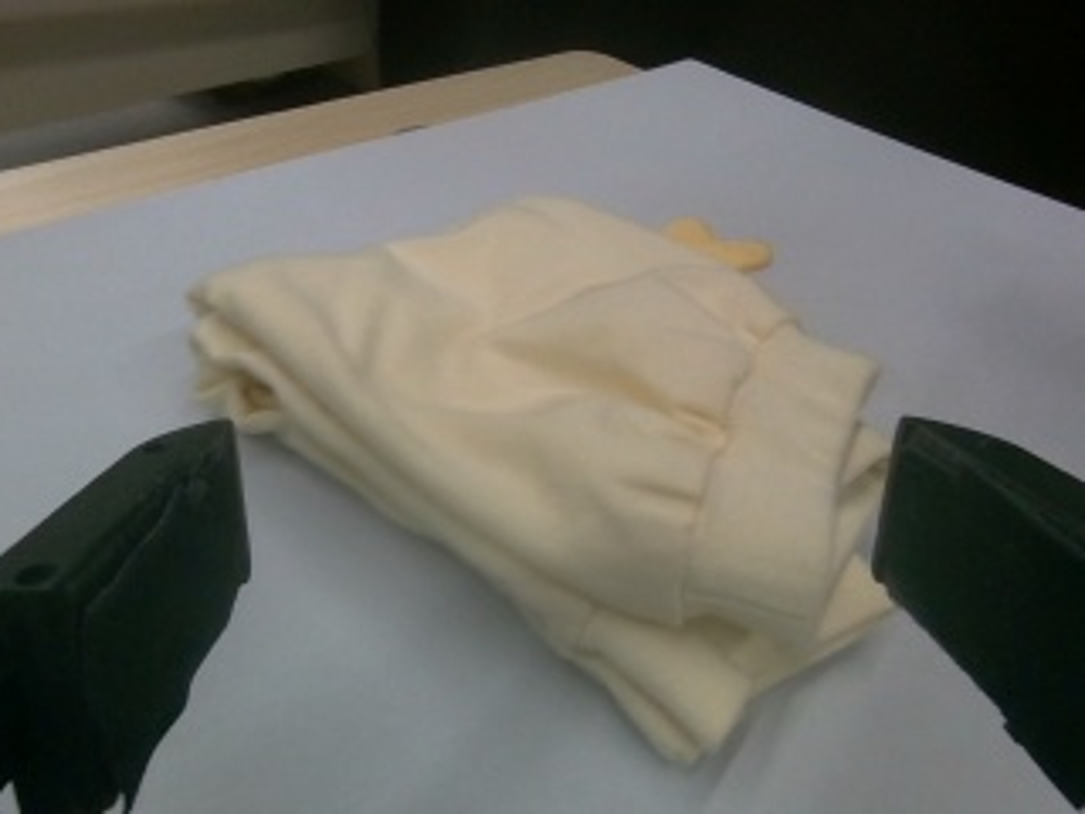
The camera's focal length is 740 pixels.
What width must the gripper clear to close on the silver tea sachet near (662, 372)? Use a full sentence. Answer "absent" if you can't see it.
absent
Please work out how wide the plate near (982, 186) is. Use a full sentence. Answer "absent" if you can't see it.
absent
